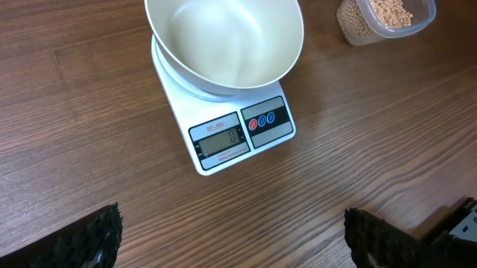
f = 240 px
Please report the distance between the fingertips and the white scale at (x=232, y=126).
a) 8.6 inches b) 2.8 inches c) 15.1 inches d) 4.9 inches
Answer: a
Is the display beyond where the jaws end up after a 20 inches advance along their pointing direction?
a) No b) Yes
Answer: a
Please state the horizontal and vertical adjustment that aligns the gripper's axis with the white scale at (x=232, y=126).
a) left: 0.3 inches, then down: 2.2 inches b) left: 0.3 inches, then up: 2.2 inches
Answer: a
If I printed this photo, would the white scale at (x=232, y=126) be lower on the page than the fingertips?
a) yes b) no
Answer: b
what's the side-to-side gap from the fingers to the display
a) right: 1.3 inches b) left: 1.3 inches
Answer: b
